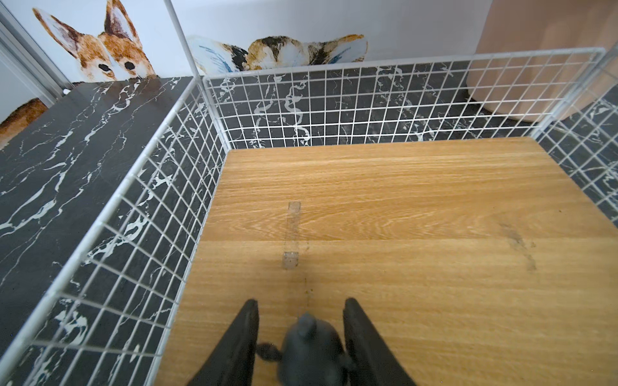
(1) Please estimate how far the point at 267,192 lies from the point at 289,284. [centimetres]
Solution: 7.4
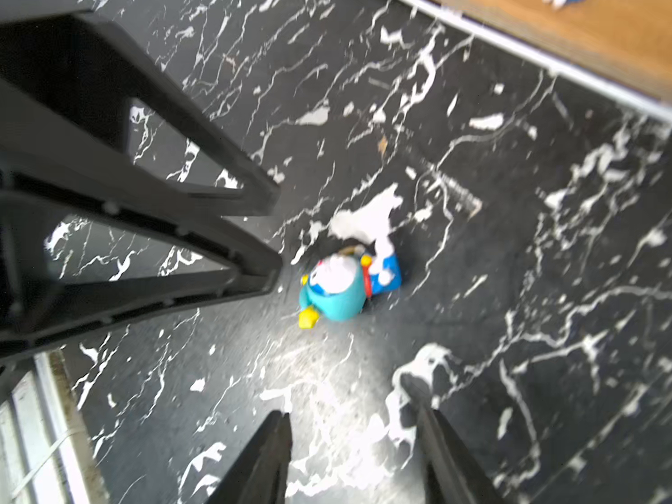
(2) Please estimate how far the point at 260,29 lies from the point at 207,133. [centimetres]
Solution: 17.0
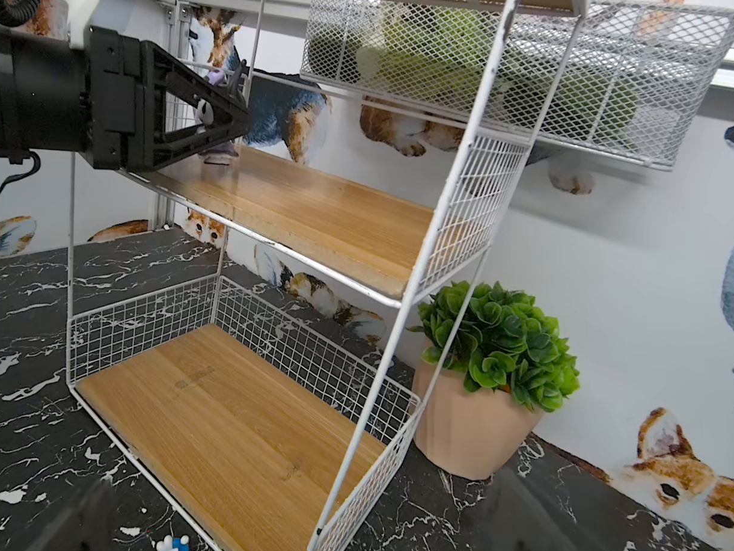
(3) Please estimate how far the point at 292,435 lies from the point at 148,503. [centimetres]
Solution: 14.6
